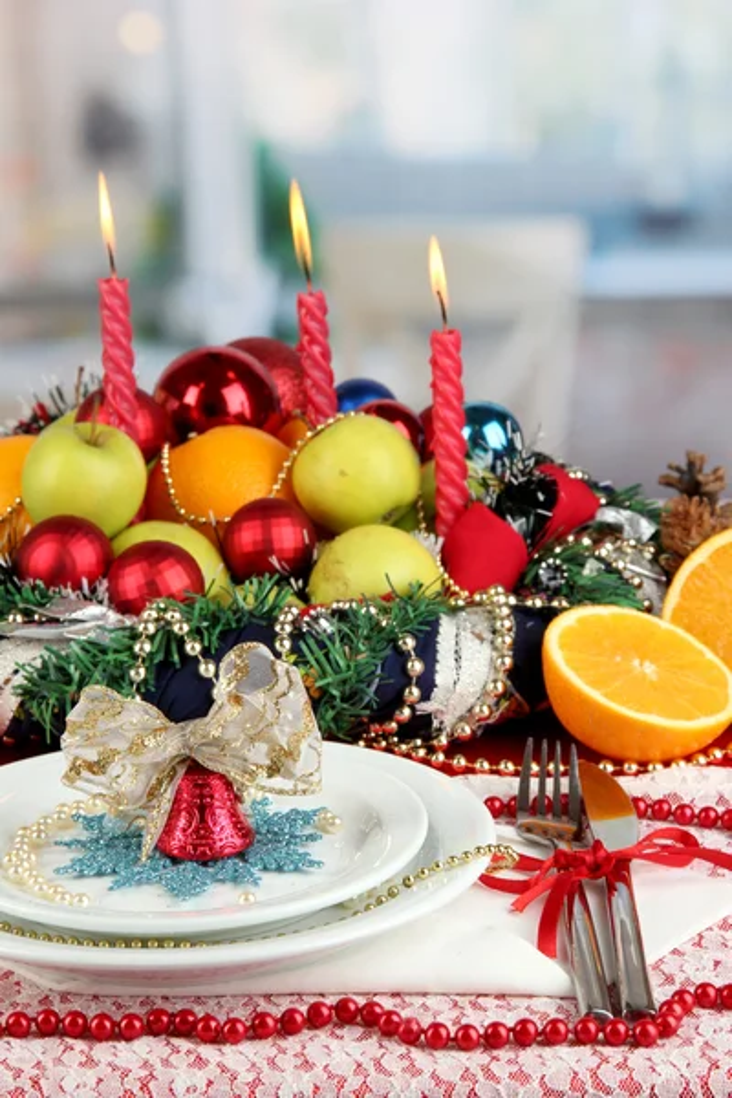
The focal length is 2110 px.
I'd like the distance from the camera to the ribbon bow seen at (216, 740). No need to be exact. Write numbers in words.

one hundred centimetres

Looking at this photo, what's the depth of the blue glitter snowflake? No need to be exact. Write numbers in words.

ninety-eight centimetres

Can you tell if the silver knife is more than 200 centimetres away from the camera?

no

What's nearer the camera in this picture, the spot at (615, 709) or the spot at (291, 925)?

the spot at (291, 925)

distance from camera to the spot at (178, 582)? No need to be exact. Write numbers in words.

one hundred twenty-nine centimetres

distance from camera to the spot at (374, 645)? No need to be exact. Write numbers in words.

one hundred twenty-four centimetres

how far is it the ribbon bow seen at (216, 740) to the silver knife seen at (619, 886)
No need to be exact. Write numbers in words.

twenty-one centimetres

